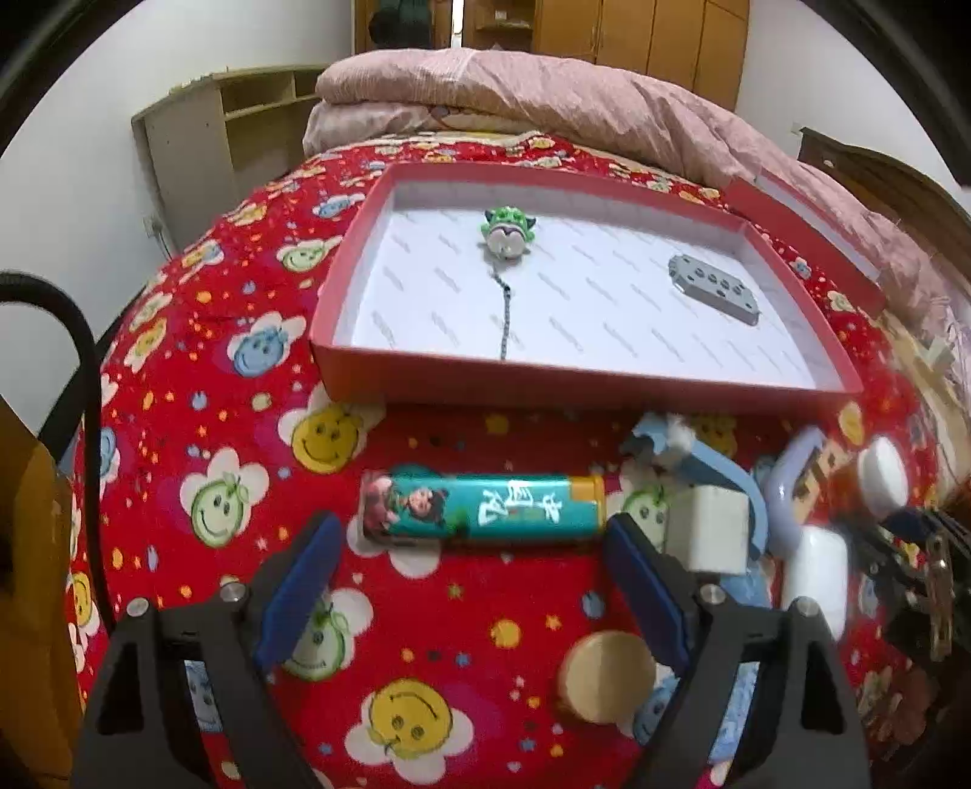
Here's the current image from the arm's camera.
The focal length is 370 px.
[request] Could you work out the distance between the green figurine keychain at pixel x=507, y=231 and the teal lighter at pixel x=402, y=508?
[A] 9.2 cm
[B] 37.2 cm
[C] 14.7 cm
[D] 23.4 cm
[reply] [C] 14.7 cm
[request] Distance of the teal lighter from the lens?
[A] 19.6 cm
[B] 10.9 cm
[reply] [B] 10.9 cm
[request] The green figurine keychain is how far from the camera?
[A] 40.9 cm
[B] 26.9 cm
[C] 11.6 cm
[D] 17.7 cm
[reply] [D] 17.7 cm
